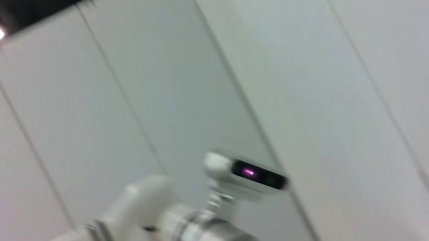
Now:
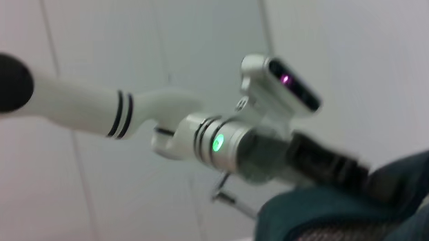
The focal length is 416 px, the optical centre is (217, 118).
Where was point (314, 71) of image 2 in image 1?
[293, 129]
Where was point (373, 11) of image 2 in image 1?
[323, 82]
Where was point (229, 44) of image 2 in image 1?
[209, 114]
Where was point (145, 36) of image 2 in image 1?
[130, 131]
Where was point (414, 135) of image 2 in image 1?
[397, 189]
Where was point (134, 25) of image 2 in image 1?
[117, 124]
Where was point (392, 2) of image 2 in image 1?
[336, 75]
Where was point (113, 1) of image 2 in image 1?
[91, 108]
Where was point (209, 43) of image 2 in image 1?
[191, 119]
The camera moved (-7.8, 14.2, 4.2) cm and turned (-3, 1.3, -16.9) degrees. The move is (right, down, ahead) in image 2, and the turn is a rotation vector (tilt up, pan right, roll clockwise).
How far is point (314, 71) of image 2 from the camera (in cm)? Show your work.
Match in image 1: (293, 129)
Lens distortion: small
Corrected for the turn = (293, 129) rotated by (3, -1.3, 16.9) degrees = (280, 128)
Parallax in y = 128 - 71 = 57 px
Pixels from centre = 128 - 118 = 10 px
Depth = (focal length * move down - pixels from centre * move ahead) / parallax = (416 * 14.2 - 10 * 4.2) / 57 = (5907.2 - 42) / 57 = 5865.2 / 57 = 102.9 cm
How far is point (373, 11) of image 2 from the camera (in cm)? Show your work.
Match in image 1: (323, 82)
Lens distortion: small
Corrected for the turn = (323, 82) rotated by (3, -1.3, 16.9) degrees = (323, 92)
Parallax in y = 92 - 11 = 81 px
Pixels from centre = 92 - 118 = -26 px
Depth = (focal length * move down - pixels from centre * move ahead) / parallax = (416 * 14.2 - (-26) * 4.2) / 81 = (5907.2 - (-109.2)) / 81 = 6016.4 / 81 = 74.3 cm
